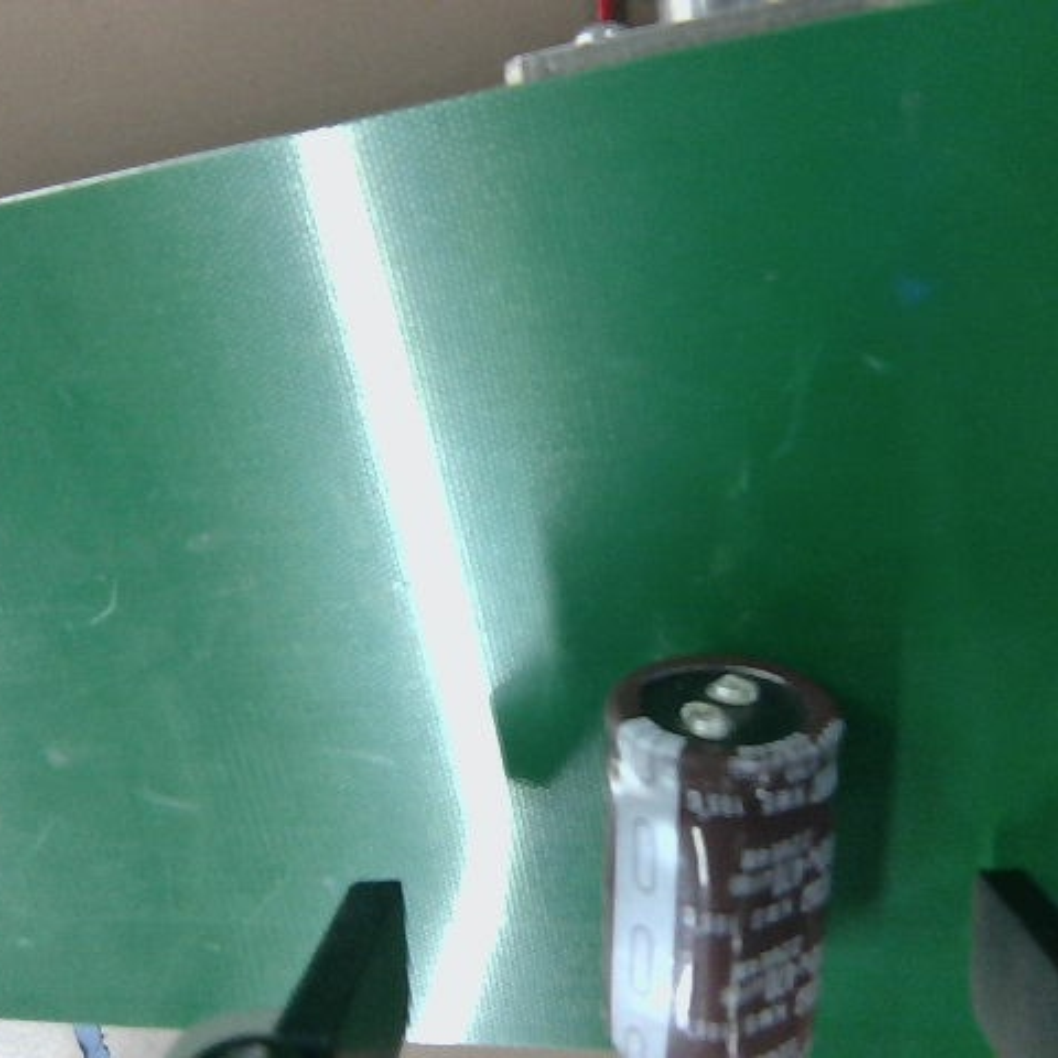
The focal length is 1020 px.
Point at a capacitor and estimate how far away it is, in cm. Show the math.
Pixel: (721, 770)
Opposite edges: (611, 857), (832, 857)
Apparent size = 832 − 611 = 221 px
Physical size ≈ 2.8 cm
Depth = focal length × physical size / apparent size = 1020 × 2.8 / 221 = 12.9 cm
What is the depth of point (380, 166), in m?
0.133
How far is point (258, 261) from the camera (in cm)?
14.1
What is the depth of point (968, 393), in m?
0.126
